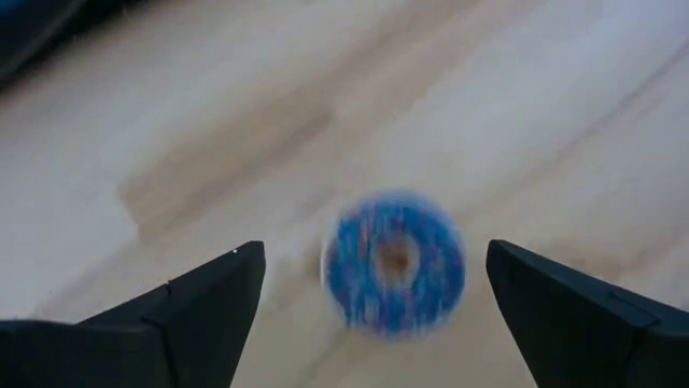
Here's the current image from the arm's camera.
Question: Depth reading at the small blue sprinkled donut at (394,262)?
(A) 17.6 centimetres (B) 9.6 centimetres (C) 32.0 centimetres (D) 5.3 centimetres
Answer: B

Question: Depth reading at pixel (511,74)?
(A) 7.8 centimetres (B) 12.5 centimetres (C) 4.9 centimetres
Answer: B

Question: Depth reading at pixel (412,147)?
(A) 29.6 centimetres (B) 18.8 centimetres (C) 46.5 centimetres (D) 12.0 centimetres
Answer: D

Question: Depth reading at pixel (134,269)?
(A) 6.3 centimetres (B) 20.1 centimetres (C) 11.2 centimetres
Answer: C

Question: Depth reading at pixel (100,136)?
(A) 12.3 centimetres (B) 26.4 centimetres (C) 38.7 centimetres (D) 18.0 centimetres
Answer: A

